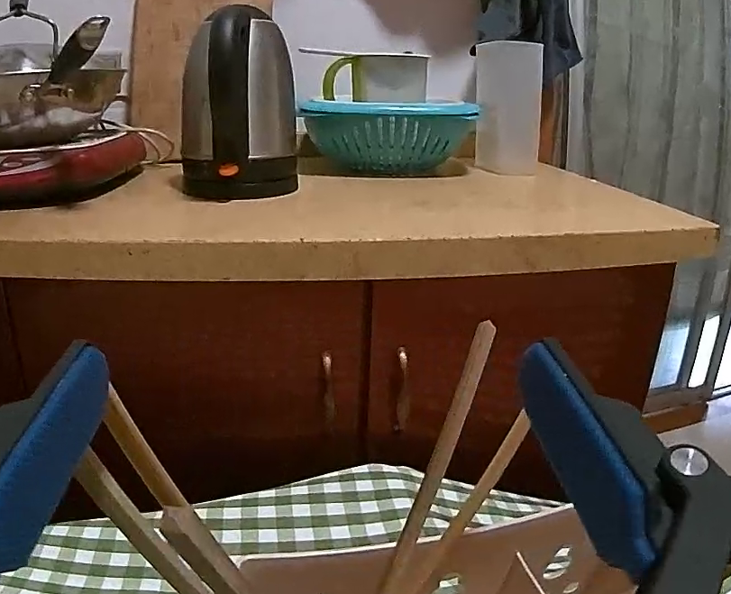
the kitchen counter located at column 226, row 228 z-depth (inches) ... 20.3
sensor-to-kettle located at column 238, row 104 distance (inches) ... 22.9
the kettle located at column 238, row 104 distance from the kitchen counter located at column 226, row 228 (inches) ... 6.4
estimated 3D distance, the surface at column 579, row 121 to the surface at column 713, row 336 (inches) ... 35.5
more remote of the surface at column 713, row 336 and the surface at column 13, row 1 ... surface at column 713, row 336
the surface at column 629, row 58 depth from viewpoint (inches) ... 52.0
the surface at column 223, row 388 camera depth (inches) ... 21.3
